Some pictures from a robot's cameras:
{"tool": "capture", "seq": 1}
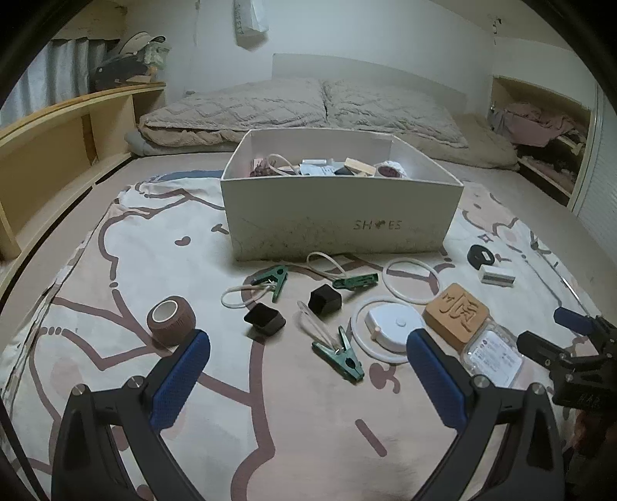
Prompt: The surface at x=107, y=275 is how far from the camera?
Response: Around 9.2 inches

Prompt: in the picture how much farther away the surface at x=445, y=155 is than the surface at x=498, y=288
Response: Around 21.2 inches

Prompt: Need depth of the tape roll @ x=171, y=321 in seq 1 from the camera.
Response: Around 7.1 inches

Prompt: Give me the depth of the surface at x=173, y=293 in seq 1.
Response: Around 9.4 inches

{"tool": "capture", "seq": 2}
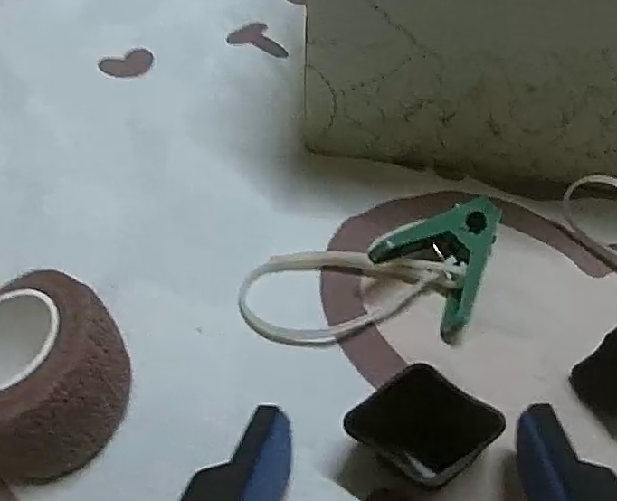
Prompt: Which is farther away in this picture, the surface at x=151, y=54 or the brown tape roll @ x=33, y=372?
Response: The surface at x=151, y=54

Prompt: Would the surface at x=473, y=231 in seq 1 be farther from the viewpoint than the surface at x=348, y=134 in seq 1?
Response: No

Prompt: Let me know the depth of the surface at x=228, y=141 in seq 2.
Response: Around 7.8 inches

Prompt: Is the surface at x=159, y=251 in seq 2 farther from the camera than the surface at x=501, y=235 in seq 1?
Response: No

